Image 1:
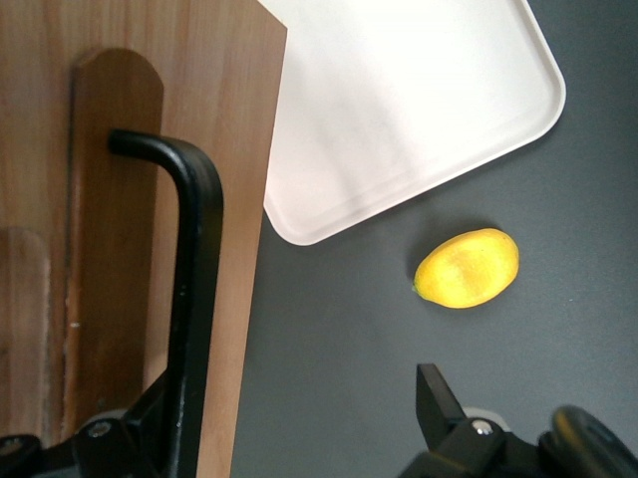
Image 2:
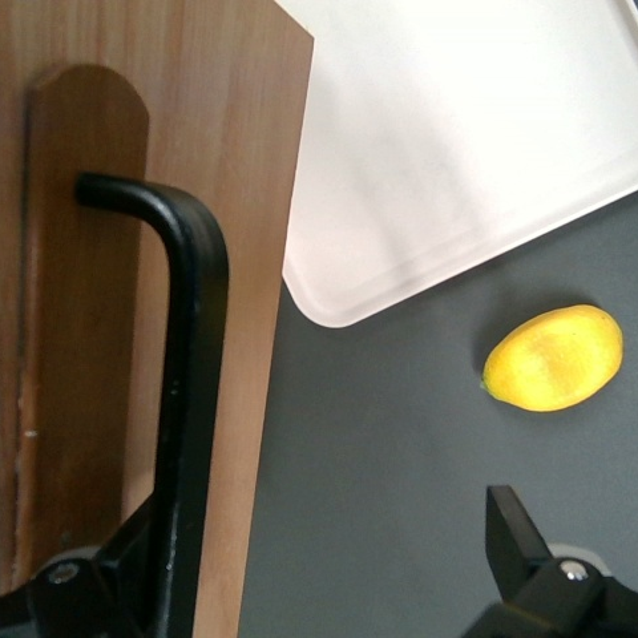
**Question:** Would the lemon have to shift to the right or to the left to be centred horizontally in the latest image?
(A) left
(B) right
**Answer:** (A)

